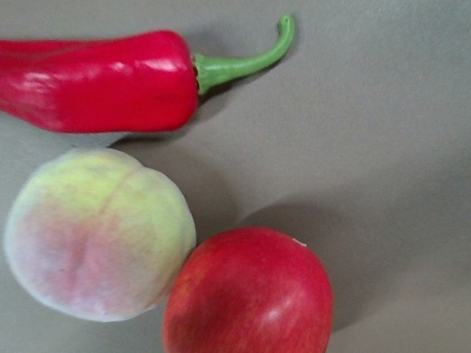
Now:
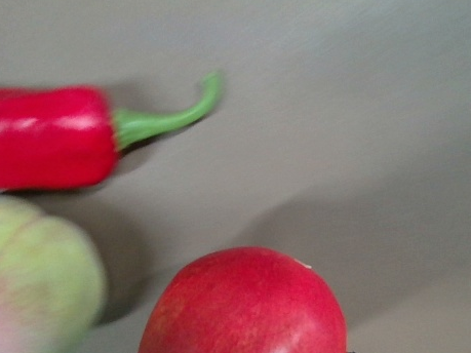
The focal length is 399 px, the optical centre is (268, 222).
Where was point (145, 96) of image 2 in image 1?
[222, 43]
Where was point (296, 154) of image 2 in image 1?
[375, 96]
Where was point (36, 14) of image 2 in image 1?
out of view
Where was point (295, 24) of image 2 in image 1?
out of view
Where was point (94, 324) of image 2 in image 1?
hidden
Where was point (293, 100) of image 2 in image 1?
[373, 38]
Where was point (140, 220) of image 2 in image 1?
[218, 168]
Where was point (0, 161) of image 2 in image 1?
[95, 105]
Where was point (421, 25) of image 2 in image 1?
out of view
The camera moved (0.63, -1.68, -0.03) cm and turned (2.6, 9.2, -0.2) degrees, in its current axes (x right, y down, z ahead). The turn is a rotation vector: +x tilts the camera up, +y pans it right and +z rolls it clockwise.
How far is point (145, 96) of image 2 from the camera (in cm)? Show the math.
Same point in image 1: (222, 43)
Lens distortion: small
With the camera's turn undone = (222, 43) rotated by (-2.6, -9.2, 0.2) degrees = (157, 59)
Disparity in y = 59 - 96 = -37 px
Pixels from centre = 59 - 222 = -163 px
Depth = (focal length * move down - pixels from centre * move ahead) / disparity = (399 * (-1.68) - (-163) * (-0.03)) / (-37) = (-670.32 - 4.89) / (-37) = -675.21 / (-37) = 18.2 cm
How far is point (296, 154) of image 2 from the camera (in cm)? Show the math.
Same point in image 1: (375, 96)
Lens distortion: small
With the camera's turn undone = (375, 96) rotated by (-2.6, -9.2, 0.2) degrees = (308, 119)
Disparity in y = 119 - 154 = -35 px
Pixels from centre = 119 - 222 = -103 px
Depth = (focal length * move down - pixels from centre * move ahead) / disparity = (399 * (-1.68) - (-103) * (-0.03)) / (-35) = (-670.32 - 3.09) / (-35) = -673.41 / (-35) = 19.2 cm
